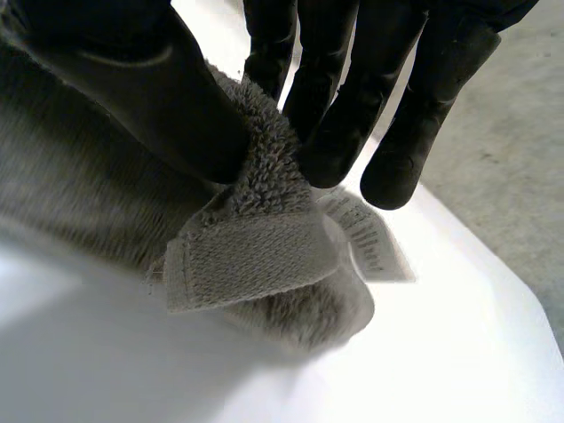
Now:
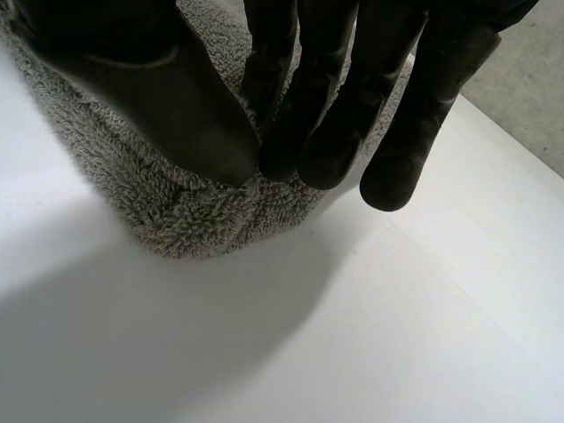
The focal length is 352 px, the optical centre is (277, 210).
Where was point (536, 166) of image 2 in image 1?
[430, 202]
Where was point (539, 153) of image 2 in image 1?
[434, 190]
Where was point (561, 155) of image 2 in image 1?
[452, 193]
